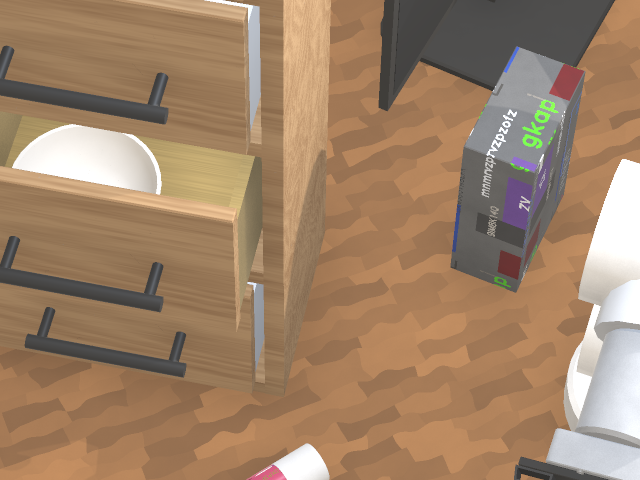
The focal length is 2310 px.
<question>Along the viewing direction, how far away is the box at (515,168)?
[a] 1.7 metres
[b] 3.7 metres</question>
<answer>[a] 1.7 metres</answer>
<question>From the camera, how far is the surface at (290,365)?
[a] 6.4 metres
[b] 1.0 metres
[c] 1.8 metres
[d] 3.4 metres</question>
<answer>[c] 1.8 metres</answer>
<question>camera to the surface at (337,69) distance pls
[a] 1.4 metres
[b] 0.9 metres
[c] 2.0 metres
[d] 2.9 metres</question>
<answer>[c] 2.0 metres</answer>
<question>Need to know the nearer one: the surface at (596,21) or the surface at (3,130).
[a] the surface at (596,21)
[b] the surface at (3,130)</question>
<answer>[b] the surface at (3,130)</answer>
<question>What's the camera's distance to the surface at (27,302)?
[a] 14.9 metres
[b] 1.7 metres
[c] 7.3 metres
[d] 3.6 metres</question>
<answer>[b] 1.7 metres</answer>
